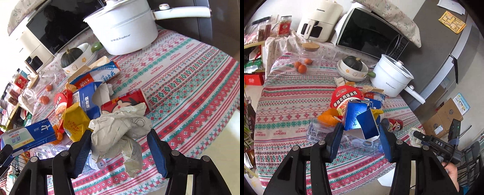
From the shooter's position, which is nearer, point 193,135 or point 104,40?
point 193,135

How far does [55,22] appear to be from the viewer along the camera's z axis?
350mm

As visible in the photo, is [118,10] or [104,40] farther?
[104,40]

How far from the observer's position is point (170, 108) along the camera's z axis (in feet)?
0.652

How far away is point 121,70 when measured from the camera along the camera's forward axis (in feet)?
1.084

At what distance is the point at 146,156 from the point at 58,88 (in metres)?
0.492

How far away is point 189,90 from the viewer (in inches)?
7.73

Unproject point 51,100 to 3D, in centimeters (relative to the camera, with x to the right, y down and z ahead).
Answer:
(-32.6, -0.2, 46.2)

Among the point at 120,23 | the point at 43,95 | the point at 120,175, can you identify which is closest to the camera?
the point at 120,175

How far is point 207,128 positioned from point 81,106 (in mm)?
269

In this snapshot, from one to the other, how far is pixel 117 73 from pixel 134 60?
0.078 meters

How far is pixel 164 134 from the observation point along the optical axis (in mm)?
178

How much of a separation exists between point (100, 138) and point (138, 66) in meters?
0.264

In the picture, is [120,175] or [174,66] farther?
[174,66]

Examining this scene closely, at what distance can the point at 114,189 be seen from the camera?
15.7cm

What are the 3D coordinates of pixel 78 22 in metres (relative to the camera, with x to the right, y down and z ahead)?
(-0.195, -0.364, 0.396)

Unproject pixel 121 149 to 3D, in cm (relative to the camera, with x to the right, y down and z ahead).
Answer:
(0.1, 4.1, 8.8)

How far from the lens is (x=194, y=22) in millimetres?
306

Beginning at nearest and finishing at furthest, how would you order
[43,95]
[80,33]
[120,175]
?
[120,175], [80,33], [43,95]

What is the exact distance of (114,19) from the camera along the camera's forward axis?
0.247 metres

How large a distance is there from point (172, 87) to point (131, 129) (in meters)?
0.169

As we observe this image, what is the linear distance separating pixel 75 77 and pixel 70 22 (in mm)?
343

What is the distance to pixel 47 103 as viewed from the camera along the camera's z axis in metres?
0.466
